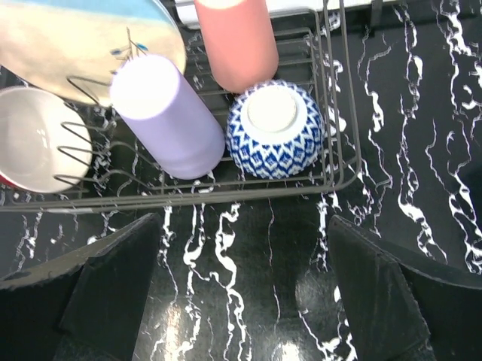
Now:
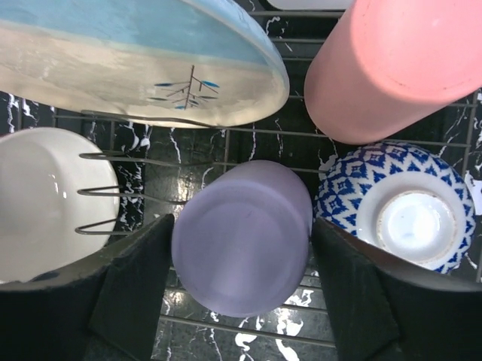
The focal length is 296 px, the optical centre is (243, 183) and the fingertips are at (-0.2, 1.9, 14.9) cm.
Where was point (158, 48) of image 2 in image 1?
[98, 12]
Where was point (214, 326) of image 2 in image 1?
[166, 251]
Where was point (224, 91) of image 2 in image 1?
[152, 53]
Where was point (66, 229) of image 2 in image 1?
[50, 175]
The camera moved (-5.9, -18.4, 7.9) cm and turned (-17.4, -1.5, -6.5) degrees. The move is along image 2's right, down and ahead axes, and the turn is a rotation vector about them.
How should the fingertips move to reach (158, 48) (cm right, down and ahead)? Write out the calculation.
In image 1: (98, 12)
Lens distortion: small
Without the rotation = (98, 12) rotated by (17.4, 1.5, 6.5) degrees = (99, -157)
Parallax in y = -157 - 48 = -205 px
Pixels from centre = -157 - 183 = -340 px
Depth = (focal length · move down - pixels from centre · move ahead) / parallax = (296 · (-18.4) - (-340) · 7.9) / (-205) = (-5446.4 - (-2686)) / (-205) = -2760.4 / (-205) = 13.5 cm
Right of the camera = (x - centre x) · depth / focal length = (158 - 243) · 13.5 / 296 = -3.9 cm
Down from the camera = (y - centre y) · depth / focal length = (48 - 183) · 13.5 / 296 = -6.2 cm
Offset = (right, down, depth) - fingertips = (-3.9, -6.2, 13.5) - (-0.2, 1.9, 14.9) = (-3.7, -8.1, -1.4) cm
Between the fingers? no
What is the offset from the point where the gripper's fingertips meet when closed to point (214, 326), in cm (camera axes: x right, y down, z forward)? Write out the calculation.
In image 1: (166, 251)
Lens distortion: small
Without the rotation = (166, 251) rotated by (17.4, 1.5, 6.5) degrees = (174, 151)
Parallax in y = 151 - 326 = -175 px
Pixels from centre = 151 - 183 = -32 px
Depth = (focal length · move down - pixels from centre · move ahead) / parallax = (296 · (-18.4) - (-32) · 7.9) / (-175) = (-5446.4 - (-252.8)) / (-175) = -5193.6 / (-175) = 29.7 cm
Right of the camera ≈ -3.0 cm
Down from the camera ≈ 14.5 cm
Offset = (right, down, depth) - fingertips = (-3.0, 14.5, 29.7) - (-0.2, 1.9, 14.9) = (-2.8, 12.6, 14.8) cm
Between the fingers? no
